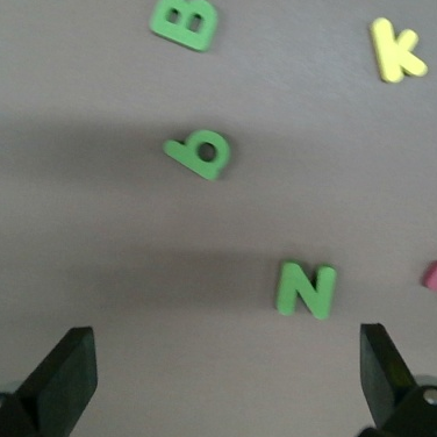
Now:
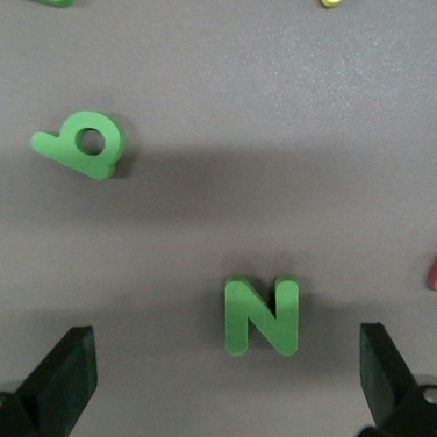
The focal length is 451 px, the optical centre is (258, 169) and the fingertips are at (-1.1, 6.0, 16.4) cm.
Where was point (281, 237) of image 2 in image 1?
[326, 236]
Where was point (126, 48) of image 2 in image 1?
[240, 89]
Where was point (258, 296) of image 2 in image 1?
[305, 276]
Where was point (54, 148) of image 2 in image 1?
[179, 152]
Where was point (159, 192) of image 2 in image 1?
[247, 193]
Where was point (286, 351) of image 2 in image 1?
[320, 316]
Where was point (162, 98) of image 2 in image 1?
[260, 128]
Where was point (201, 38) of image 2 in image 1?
[293, 90]
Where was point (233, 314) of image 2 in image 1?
[285, 285]
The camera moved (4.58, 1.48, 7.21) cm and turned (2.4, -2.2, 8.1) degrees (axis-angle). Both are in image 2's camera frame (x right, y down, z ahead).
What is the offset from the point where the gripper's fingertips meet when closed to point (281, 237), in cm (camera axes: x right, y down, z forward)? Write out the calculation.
In image 1: (326, 236)
Lens distortion: small
Corrected for the turn = (326, 236) rotated by (-2.4, 2.2, -8.1) degrees = (355, 244)
Parallax in x = 355 - 281 = 74 px
Pixels from centre = 355 - 258 = 97 px
Depth = (focal length × move right - pixels from centre × move ahead) / parallax = (451 × 4.58 - 97 × 7.21) / 74 = (2065.58 - 699.37) / 74 = 1366.21 / 74 = 18.5 cm
Right of the camera = (x - centre x) × depth / focal length = (281 - 258) × 18.5 / 451 = 0.9 cm
Down from the camera = (y - centre y) × depth / focal length = (237 - 169) × 18.5 / 451 = 2.8 cm
From the fingertips = (right, down, depth) - fingertips = (0.9, 2.8, 18.5) - (-1.1, 6.0, 16.4) = (2.0, -3.2, 2.1) cm
If I closed now, would that point be between the fingertips? no
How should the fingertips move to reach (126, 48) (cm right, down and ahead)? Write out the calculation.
In image 1: (240, 89)
Lens distortion: small
Corrected for the turn = (240, 89) rotated by (-2.4, 2.2, -8.1) degrees = (248, 110)
Parallax in x = 248 - 126 = 122 px
Pixels from centre = 248 - 258 = -10 px
Depth = (focal length × move right - pixels from centre × move ahead) / parallax = (451 × 4.58 - (-10) × 7.21) / 122 = (2065.58 - (-72.1)) / 122 = 2137.68 / 122 = 17.5 cm
Right of the camera = (x - centre x) × depth / focal length = (126 - 258) × 17.5 / 451 = -5.1 cm
Down from the camera = (y - centre y) × depth / focal length = (48 - 169) × 17.5 / 451 = -4.7 cm
From the fingertips = (right, down, depth) - fingertips = (-5.1, -4.7, 17.5) - (-1.1, 6.0, 16.4) = (-4.0, -10.7, 1.1) cm
If I closed now, would that point be between the fingertips? no
